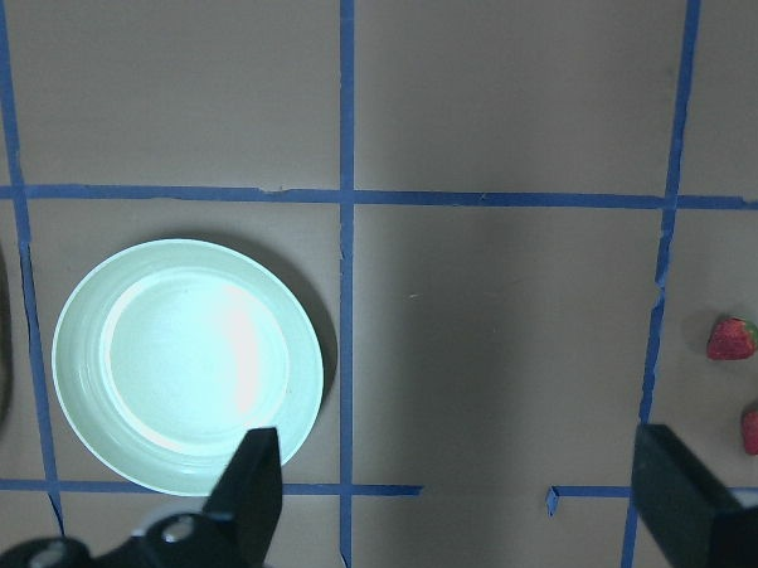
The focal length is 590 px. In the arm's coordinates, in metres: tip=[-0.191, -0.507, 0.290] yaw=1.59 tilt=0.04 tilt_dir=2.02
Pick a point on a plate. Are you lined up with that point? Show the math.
Plate: at (185, 349)
Spot straight below the gripper: (423, 279)
Error right in the picture ≈ -0.181 m
Error up in the picture ≈ -0.050 m
Picture right, in the arm's axes = (cos(yaw), sin(yaw)) = (cos(1.59), sin(1.59)) = (-0.019, 1.000)
Picture up, in the arm's axes = (-sin(yaw), cos(yaw)) = (-1.000, -0.019)
Move = error right * picture right + error up * picture up = -0.181 * (-0.019, 1.000) + (-0.050) * (-1.000, -0.019) = (0.053, -0.180) m
Target = tip + move = (-0.191, -0.507) + (0.053, -0.180) = (-0.138, -0.687) m
Length of the move = sqrt(0.053^2 + (-0.180)^2) = 0.188 m
Lined up (within 0.02 m)? 0.188 >= 0.02, so no
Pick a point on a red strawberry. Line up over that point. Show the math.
Red strawberry: at (734, 340)
Spot straight below the gripper: (423, 279)
Error right in the picture ≈ 0.226 m
Error up in the picture ≈ -0.046 m
Picture right, in the arm's axes = (cos(yaw), sin(yaw)) = (cos(1.59), sin(1.59)) = (-0.019, 1.000)
Picture up, in the arm's axes = (-sin(yaw), cos(yaw)) = (-1.000, -0.019)
Move = error right * picture right + error up * picture up = 0.226 * (-0.019, 1.000) + (-0.046) * (-1.000, -0.019) = (0.042, 0.227) m
Target = tip + move = (-0.191, -0.507) + (0.042, 0.227) = (-0.149, -0.280) m
Length of the move = sqrt(0.042^2 + 0.227^2) = 0.231 m
Lined up before moving (within 0.02 m)? 0.231 >= 0.02, so no
